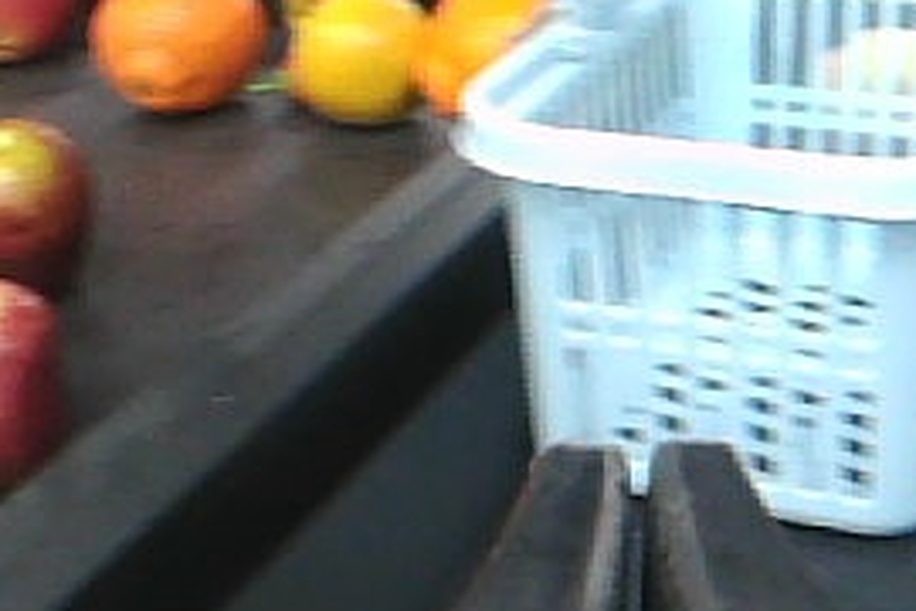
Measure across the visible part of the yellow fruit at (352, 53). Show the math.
Real size: about 7.0 cm
Edge pixels: (292, 46), (413, 62)
Apparent size = sqrt((413 - 292)^2 + (62 - 46)^2) = 122 px
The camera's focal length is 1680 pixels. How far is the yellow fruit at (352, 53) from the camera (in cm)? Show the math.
Distance = focal length * real size / apparent size = 1680 * 7.0 / 122 = 96.4 cm
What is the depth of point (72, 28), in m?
1.20
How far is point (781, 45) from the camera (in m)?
0.79
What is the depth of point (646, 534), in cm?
10.6
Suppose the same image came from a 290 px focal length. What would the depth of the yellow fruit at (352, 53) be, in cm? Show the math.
Distance = focal length * real size / apparent size = 290 * 7.0 / 122 = 16.6 cm
